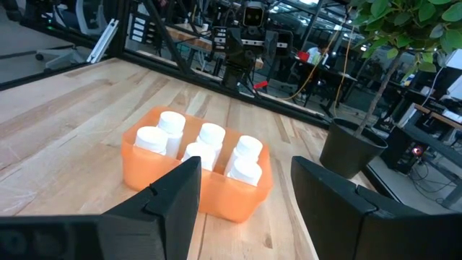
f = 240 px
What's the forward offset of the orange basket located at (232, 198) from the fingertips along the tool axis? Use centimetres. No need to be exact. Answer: 13 centimetres
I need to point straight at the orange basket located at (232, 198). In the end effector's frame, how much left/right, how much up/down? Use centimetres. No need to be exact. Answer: 1 centimetre left, then 11 centimetres down
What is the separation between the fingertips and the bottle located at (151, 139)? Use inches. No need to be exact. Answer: 7 inches
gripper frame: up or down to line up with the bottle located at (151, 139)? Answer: down
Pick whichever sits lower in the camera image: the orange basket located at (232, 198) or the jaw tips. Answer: the orange basket located at (232, 198)
